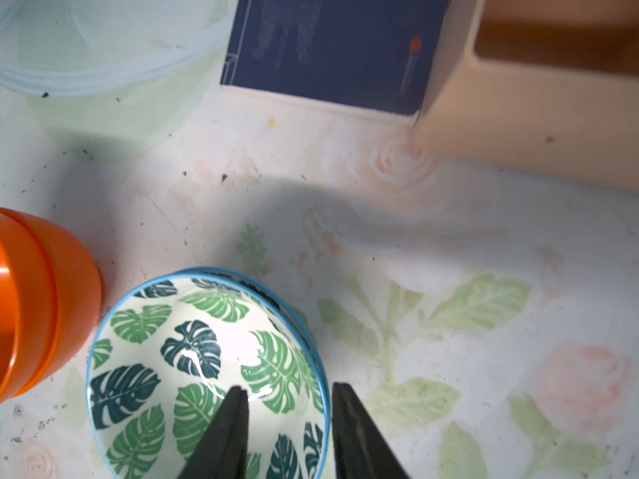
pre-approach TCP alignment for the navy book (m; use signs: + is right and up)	[0.033, 0.113]
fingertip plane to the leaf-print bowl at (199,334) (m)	0.076
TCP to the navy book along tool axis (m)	0.154
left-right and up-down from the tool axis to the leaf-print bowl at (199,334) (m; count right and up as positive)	[-0.054, -0.050]
